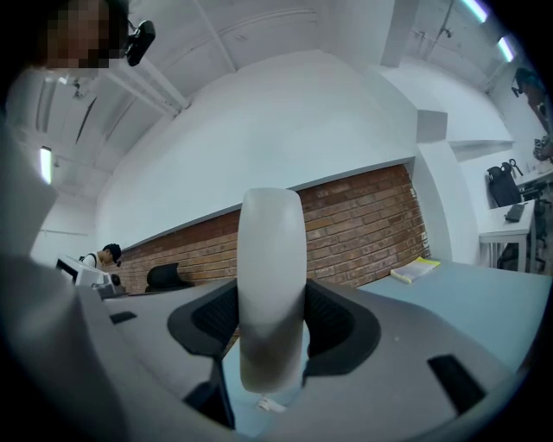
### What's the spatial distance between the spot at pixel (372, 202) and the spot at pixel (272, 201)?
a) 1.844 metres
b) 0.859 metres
b)

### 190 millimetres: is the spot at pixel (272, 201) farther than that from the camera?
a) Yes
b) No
b)

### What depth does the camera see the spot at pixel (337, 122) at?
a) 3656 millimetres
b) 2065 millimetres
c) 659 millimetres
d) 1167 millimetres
c)

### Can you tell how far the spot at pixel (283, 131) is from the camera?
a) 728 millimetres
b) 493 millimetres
a)

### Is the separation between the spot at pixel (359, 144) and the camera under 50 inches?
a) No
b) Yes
b)

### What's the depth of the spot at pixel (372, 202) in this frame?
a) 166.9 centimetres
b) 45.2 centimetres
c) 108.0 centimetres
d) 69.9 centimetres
d)

